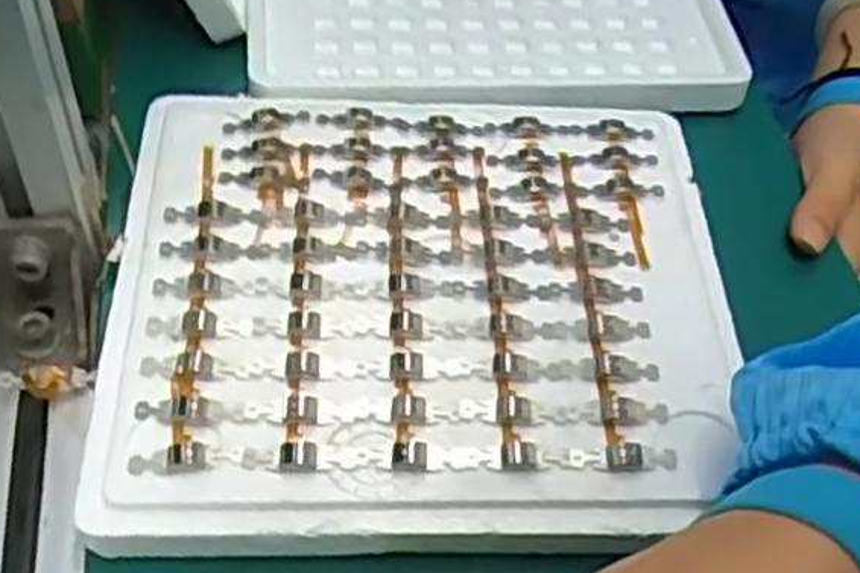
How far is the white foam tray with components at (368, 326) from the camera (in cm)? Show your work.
Opposite edges: (102, 343), (738, 343)
Actual size ≈ 23.4 cm
Size in the image = 738 - 102 = 636 px
Focal length ≈ 1050 px
Distance = focal length × actual size / size in the image = 1050 × 23.4 / 636 = 38.6 cm
